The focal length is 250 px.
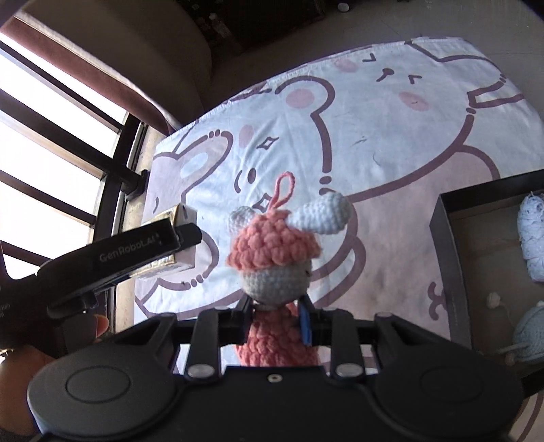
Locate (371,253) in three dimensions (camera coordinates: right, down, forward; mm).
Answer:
(95, 17, 243)

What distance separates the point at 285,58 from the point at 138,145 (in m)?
0.57

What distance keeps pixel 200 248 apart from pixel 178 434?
1.084ft

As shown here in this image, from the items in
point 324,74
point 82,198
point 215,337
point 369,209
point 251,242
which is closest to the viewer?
point 215,337

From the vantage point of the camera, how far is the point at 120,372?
48 mm

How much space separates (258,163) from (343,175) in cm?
12.8

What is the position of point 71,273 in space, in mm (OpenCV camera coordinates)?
(-89, 16, 82)

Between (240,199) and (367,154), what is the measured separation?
0.18 m

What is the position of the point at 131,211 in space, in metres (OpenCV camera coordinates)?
(-0.390, -0.065, 0.599)

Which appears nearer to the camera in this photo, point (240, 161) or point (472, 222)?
point (472, 222)

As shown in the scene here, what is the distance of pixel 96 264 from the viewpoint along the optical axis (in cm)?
9.3

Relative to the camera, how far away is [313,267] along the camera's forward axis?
0.871 feet

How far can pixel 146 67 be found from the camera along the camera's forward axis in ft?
1.46

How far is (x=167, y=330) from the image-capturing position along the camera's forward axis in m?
0.08

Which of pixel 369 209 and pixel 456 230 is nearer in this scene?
pixel 456 230

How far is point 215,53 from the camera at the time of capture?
0.94 m

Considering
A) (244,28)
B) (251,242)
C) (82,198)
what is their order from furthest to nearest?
1. (244,28)
2. (82,198)
3. (251,242)

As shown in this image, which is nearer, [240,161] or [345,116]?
[345,116]

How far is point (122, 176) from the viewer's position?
56.0 centimetres

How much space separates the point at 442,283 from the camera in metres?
0.20

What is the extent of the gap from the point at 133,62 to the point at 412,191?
604 millimetres

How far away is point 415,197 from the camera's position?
0.24 m

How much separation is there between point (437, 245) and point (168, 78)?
2.258ft
